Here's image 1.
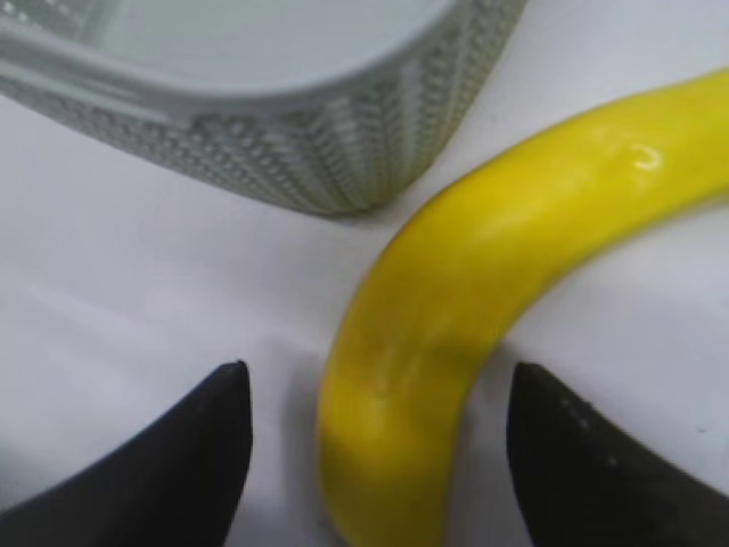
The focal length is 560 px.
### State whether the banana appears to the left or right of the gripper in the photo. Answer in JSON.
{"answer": "right"}

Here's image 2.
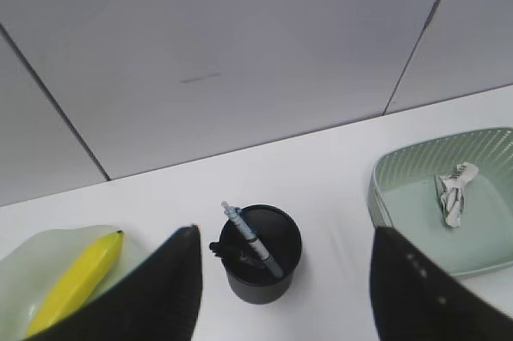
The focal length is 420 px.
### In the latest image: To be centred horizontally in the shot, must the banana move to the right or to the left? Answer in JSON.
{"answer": "right"}

